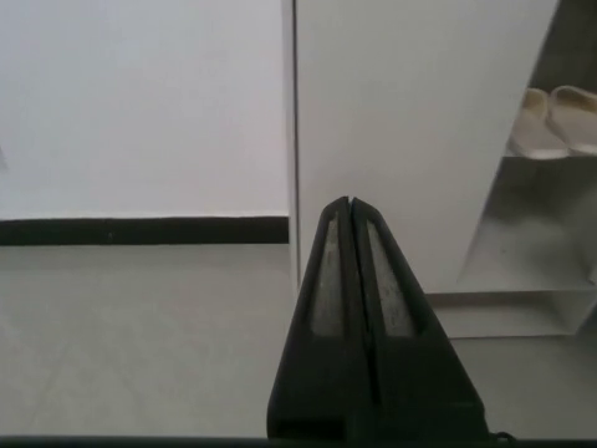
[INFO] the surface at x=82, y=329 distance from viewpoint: 29 inches
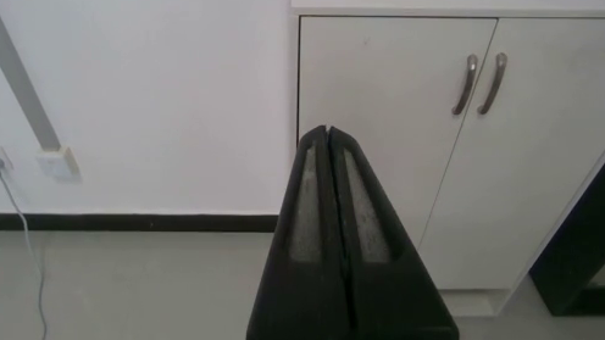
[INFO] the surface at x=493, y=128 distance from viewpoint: 23 inches
